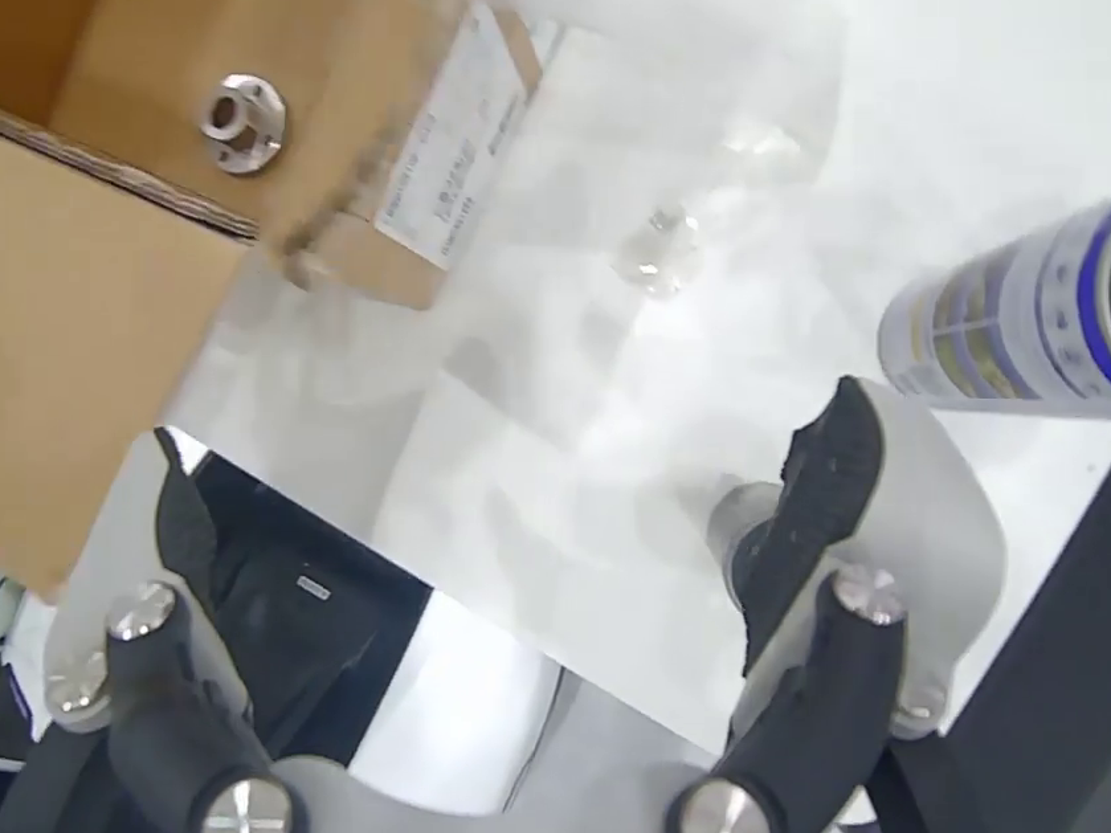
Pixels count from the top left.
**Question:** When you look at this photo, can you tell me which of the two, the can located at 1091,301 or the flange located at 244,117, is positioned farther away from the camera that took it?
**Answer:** flange

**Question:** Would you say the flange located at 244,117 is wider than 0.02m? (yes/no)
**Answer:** Yes.

